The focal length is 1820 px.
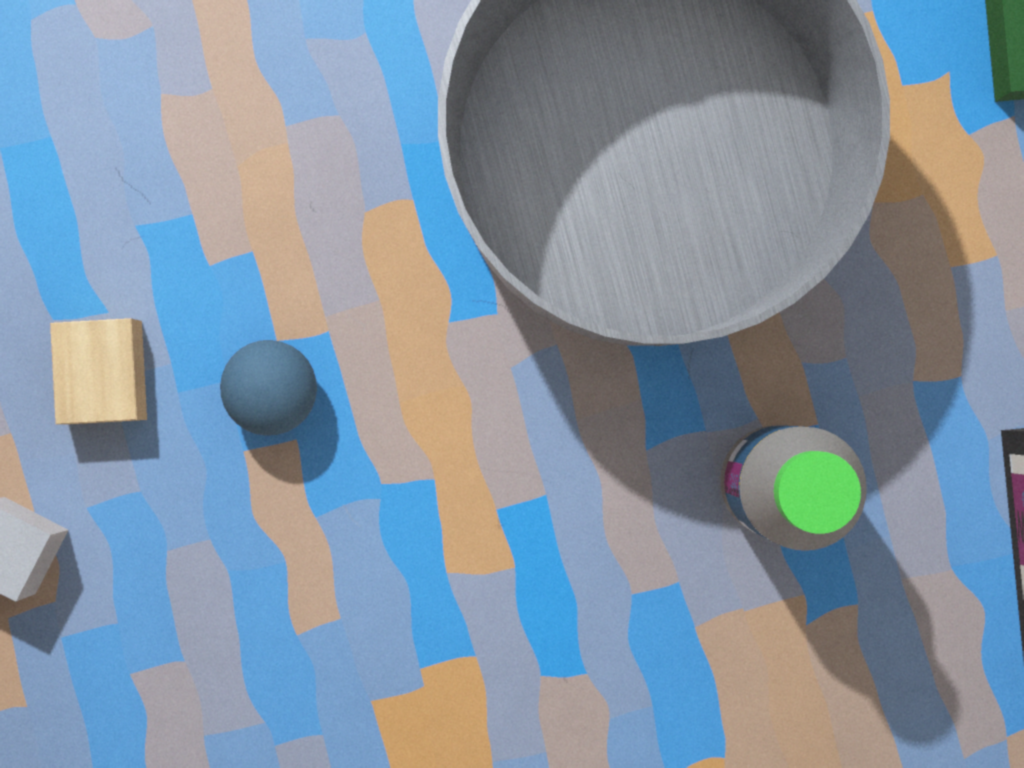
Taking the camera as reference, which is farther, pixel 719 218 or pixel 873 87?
pixel 719 218

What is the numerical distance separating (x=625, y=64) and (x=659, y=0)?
0.03m

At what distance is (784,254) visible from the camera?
772mm

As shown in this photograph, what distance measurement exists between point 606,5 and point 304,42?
0.13 m

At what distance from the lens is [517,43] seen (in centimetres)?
77.3

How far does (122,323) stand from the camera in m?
0.75

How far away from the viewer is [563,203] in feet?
2.53

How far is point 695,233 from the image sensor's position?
772 mm

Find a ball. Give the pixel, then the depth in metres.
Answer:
(268, 387), 0.736 metres

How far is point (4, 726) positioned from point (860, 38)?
45.2 centimetres

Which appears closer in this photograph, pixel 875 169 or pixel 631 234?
pixel 875 169

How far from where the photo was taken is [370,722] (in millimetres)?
773

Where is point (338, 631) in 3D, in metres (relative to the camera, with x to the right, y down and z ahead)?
(-0.074, 0.105, 0.774)

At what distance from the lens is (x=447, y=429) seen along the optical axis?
775 mm

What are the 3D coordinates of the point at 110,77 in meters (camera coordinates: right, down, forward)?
(-0.172, -0.131, 0.777)

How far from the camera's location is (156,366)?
2.544 feet

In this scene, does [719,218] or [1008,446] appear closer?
[1008,446]

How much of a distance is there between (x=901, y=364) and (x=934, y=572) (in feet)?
0.29
